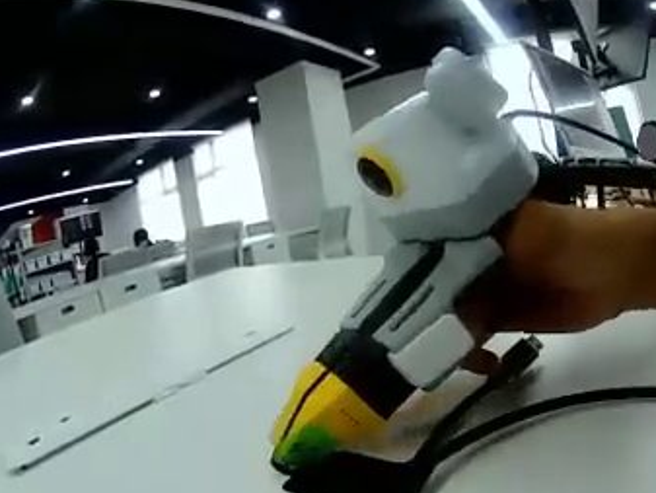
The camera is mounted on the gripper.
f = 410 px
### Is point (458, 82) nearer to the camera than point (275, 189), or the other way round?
Point (458, 82), it seems.

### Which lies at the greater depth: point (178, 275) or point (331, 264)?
It's point (178, 275).

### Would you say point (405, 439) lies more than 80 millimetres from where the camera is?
Yes.

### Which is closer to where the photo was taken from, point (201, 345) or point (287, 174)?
The closer one is point (201, 345).

